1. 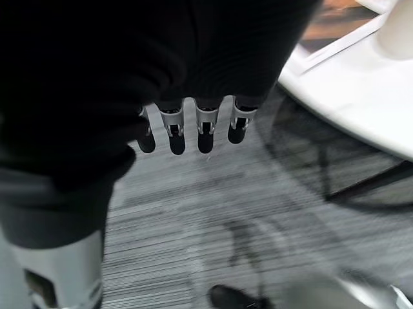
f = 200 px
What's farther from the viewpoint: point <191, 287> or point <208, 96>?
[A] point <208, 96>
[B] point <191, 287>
[B]
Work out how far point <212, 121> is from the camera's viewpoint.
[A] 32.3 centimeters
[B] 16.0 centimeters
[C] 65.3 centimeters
[B]
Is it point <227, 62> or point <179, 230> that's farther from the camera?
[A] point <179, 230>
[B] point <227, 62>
[A]
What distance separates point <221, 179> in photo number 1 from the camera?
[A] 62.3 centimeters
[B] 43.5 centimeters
[A]
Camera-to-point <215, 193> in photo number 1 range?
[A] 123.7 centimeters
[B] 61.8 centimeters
[B]
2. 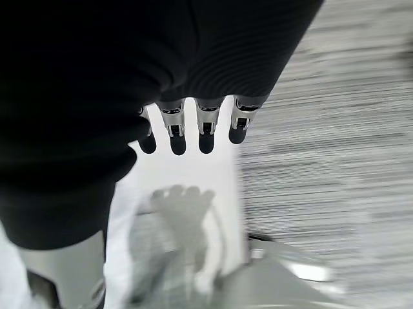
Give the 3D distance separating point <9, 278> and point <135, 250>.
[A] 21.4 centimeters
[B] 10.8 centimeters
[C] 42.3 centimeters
[B]
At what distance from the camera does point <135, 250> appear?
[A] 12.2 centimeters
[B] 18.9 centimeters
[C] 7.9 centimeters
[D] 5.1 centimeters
[B]
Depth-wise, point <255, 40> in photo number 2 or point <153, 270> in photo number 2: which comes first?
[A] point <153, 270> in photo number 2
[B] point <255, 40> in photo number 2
[B]
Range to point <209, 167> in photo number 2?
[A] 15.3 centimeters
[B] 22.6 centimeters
[B]
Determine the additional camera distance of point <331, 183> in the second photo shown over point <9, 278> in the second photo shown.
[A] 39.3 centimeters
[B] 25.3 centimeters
[A]
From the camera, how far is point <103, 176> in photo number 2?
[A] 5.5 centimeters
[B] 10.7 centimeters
[A]
